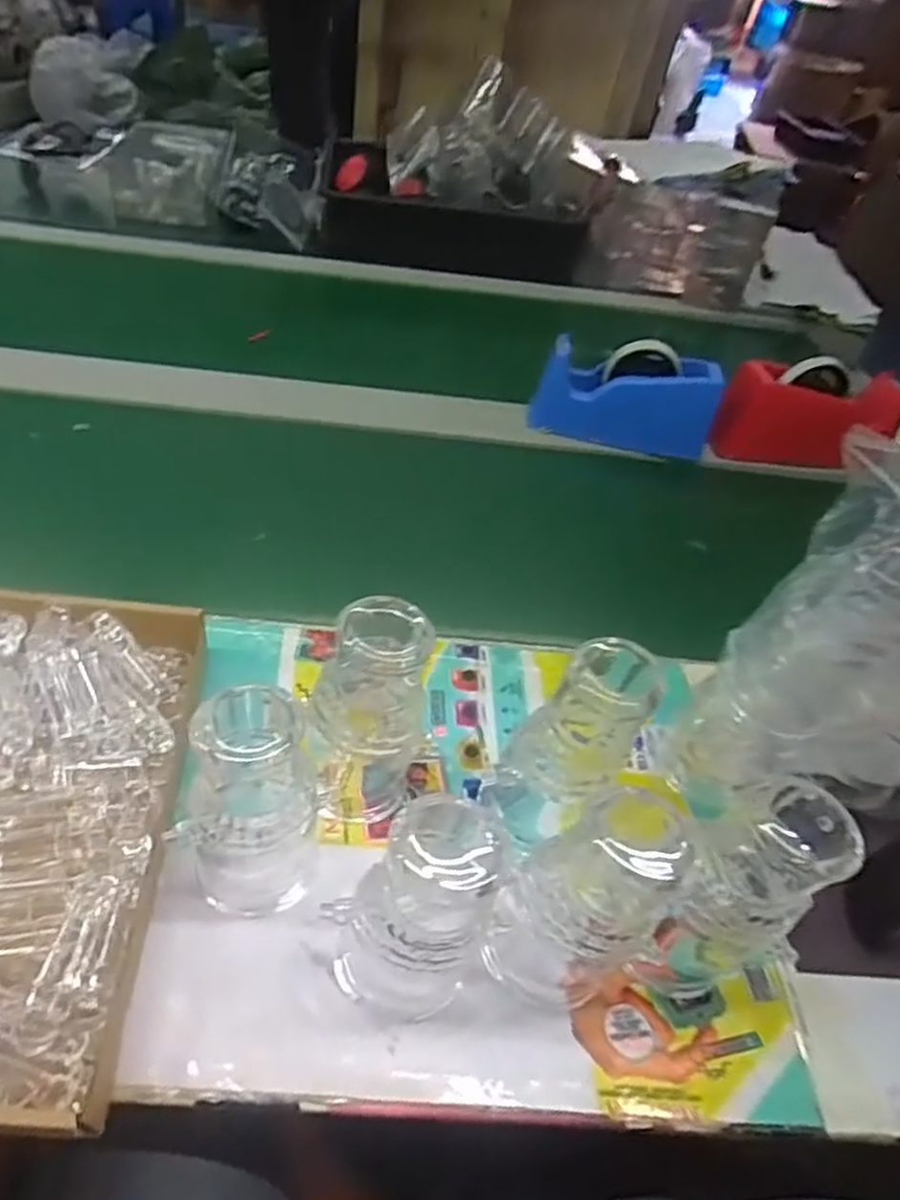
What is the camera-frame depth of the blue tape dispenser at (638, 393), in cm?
82.3
